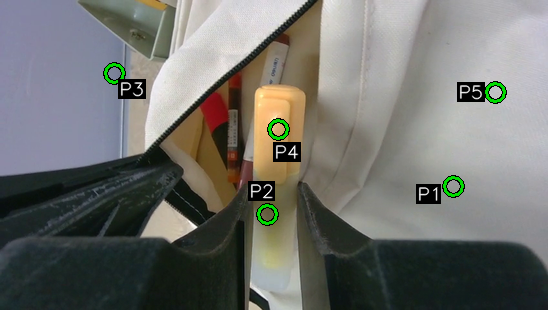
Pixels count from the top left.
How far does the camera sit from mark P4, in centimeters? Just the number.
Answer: 12.4
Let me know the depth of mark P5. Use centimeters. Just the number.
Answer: 12.4
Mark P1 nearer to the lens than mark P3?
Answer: yes
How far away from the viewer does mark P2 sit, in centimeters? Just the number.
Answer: 14.1
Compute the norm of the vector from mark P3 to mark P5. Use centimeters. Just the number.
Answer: 62.7
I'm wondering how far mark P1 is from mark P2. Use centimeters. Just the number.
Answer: 9.7
